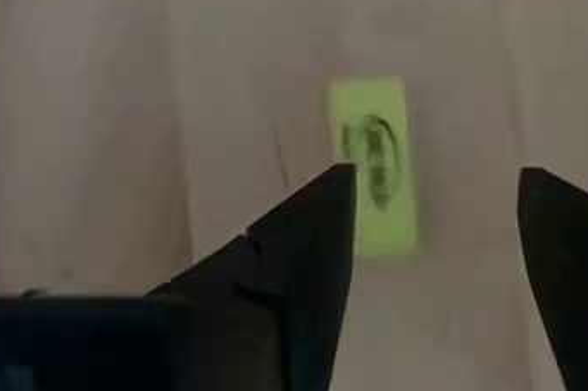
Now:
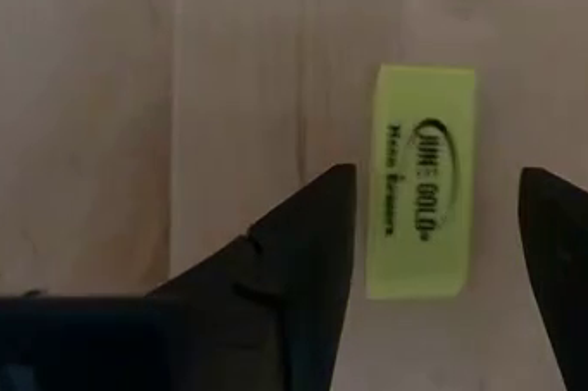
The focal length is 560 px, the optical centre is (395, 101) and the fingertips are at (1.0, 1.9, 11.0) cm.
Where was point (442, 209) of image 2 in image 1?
[391, 185]
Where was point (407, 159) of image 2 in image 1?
[360, 150]
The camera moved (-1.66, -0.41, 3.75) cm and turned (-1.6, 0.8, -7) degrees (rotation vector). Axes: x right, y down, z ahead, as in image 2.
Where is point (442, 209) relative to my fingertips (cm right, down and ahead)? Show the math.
Match in image 1: (391, 185)
Lens distortion: small
Without the rotation = (391, 185) rotated by (1.6, -0.8, 7) degrees = (374, 168)
Disparity in x = 374 - 442 = -68 px
Pixels from centre = 374 - 395 = -21 px
Depth = (focal length * move right - pixels from centre * move ahead) / disparity = (560 * (-1.66) - (-21) * 3.75) / (-68) = (-929.6 - (-78.75)) / (-68) = -850.85 / (-68) = 12.5 cm
Right of the camera = (x - centre x) * depth / focal length = (442 - 395) * 12.5 / 560 = 1.0 cm
Down from the camera = (y - centre y) * depth / focal length = (209 - 101) * 12.5 / 560 = 2.4 cm
From the fingertips = (right, down, depth) - fingertips = (1.0, 2.4, 12.5) - (1.0, 1.9, 11.0) = (0.0, 0.5, 1.5) cm
Between the fingers? maybe
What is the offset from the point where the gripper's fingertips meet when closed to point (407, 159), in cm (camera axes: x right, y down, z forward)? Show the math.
Match in image 1: (360, 150)
Lens distortion: small
Without the rotation = (360, 150) rotated by (1.6, -0.8, 7) degrees = (347, 129)
Disparity in x = 347 - 407 = -60 px
Pixels from centre = 347 - 395 = -48 px
Depth = (focal length * move right - pixels from centre * move ahead) / disparity = (560 * (-1.66) - (-48) * 3.75) / (-60) = (-929.6 - (-180)) / (-60) = -749.6 / (-60) = 12.5 cm
Right of the camera = (x - centre x) * depth / focal length = (407 - 395) * 12.5 / 560 = 0.3 cm
Down from the camera = (y - centre y) * depth / focal length = (159 - 101) * 12.5 / 560 = 1.3 cm
From the fingertips = (right, down, depth) - fingertips = (0.3, 1.3, 12.5) - (1.0, 1.9, 11.0) = (-0.7, -0.6, 1.5) cm
Between the fingers? no
